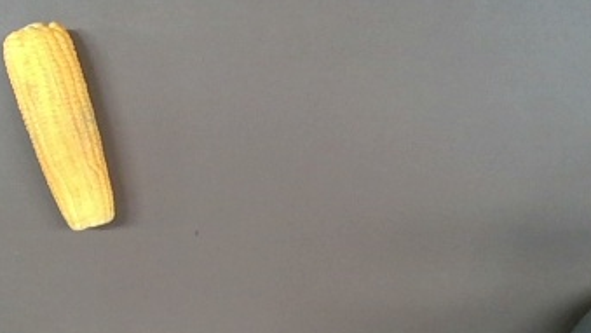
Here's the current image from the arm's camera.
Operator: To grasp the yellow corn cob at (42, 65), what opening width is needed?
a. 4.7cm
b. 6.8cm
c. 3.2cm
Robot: a
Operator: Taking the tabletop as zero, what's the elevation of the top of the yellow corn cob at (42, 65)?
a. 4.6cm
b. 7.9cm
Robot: a
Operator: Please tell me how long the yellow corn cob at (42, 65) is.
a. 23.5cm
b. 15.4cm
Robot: b
